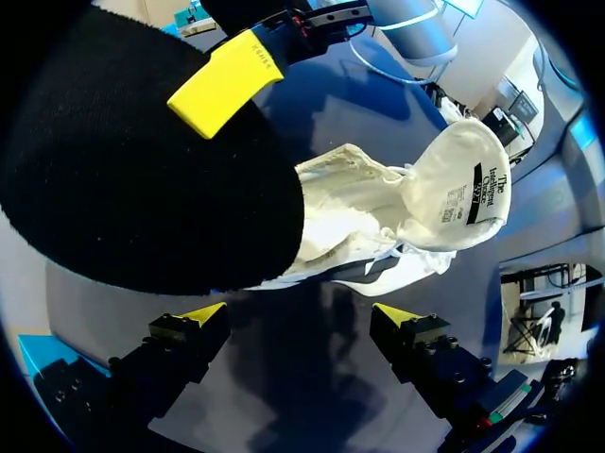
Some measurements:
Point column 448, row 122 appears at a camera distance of 1.433 m.
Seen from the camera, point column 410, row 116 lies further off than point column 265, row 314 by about 0.107 m.
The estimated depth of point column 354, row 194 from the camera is 0.171 m.
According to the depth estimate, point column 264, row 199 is 0.078 m from the camera.
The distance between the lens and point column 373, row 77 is 0.329 m.
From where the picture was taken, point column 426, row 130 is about 0.289 m away.
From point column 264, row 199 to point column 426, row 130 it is 0.376 m.
